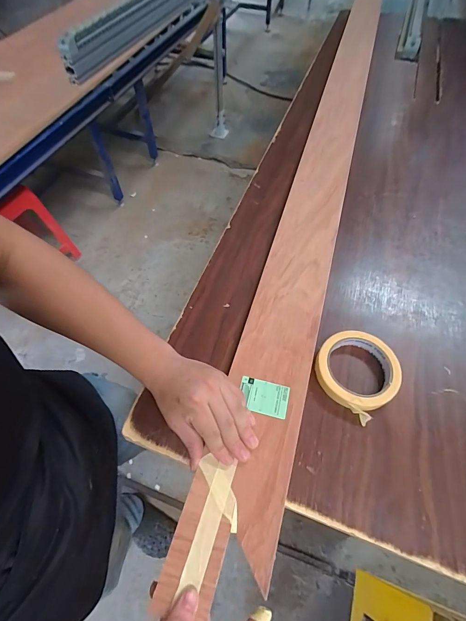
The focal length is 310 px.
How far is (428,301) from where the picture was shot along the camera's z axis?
48.9cm

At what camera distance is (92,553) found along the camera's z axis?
0.362 metres

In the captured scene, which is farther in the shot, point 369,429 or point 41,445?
point 369,429

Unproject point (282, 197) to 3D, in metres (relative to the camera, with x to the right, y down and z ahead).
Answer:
(0.092, -0.212, 0.591)

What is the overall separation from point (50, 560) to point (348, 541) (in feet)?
3.601

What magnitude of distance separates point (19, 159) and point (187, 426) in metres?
1.436

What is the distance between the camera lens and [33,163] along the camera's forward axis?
127.6 cm

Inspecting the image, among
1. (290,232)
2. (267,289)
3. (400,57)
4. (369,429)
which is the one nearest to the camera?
(369,429)

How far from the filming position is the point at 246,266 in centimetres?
50.4

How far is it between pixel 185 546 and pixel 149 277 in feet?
4.891

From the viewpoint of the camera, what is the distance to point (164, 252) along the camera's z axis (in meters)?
1.789

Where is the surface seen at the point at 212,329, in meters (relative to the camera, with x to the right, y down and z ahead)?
(-0.031, 0.027, 0.458)

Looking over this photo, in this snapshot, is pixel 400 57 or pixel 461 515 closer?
pixel 461 515

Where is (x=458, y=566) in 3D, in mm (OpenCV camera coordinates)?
(221, 252, 316)

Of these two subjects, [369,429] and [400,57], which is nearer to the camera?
[369,429]

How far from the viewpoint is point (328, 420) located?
0.390 m

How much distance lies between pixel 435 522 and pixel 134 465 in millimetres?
1099

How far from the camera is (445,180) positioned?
651mm

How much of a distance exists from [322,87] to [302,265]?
0.614 meters

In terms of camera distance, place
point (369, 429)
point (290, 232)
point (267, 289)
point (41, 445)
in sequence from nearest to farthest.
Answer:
point (41, 445)
point (369, 429)
point (267, 289)
point (290, 232)

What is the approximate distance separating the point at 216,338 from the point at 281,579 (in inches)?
39.96

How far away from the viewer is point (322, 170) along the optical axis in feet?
2.087

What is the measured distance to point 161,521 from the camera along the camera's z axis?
1.063m
